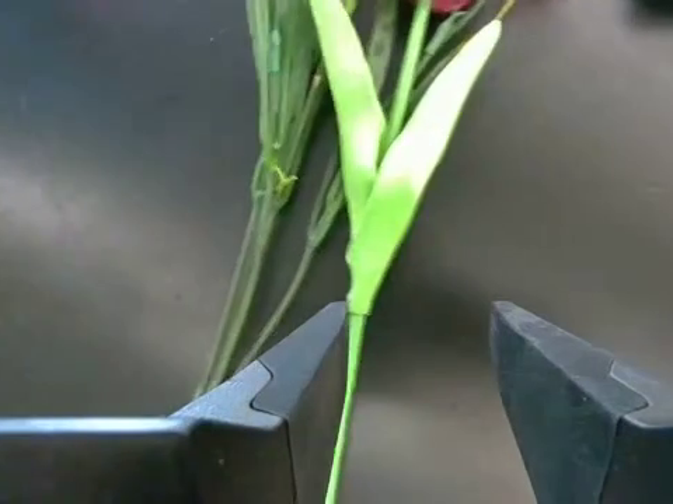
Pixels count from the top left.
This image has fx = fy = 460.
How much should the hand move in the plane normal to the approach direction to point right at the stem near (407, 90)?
Left: 0.3cm, up: 5.1cm.
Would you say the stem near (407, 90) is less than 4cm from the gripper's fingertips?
No.
